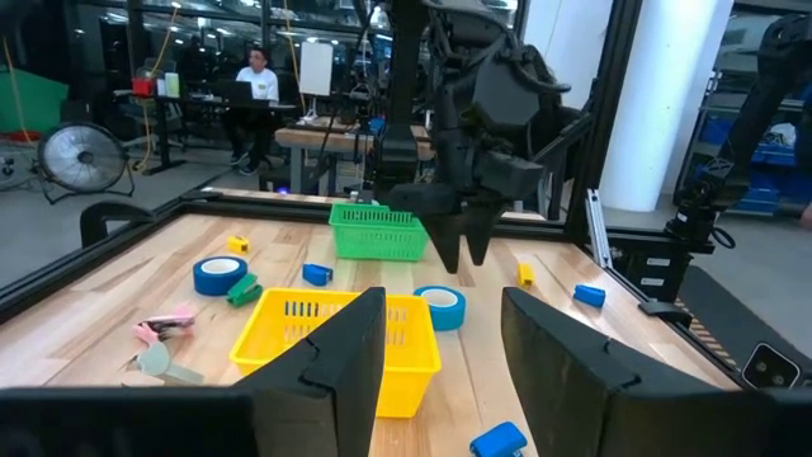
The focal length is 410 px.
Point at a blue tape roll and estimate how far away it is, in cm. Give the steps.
Position in the image: (447, 300)
Edges: (433, 285), (457, 327)
Apparent size = √((457 - 433)² + (327 - 285)²) = 48 px
Physical size ≈ 5.8 cm
Depth = focal length × physical size / apparent size = 410 × 5.8 / 48 = 49.5 cm
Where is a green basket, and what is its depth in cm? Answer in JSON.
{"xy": [378, 234], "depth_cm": 60.4}
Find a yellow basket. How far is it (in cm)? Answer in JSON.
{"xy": [281, 324], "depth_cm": 38.5}
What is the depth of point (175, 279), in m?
0.51
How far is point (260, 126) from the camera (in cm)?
390.2
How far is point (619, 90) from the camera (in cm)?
70.1
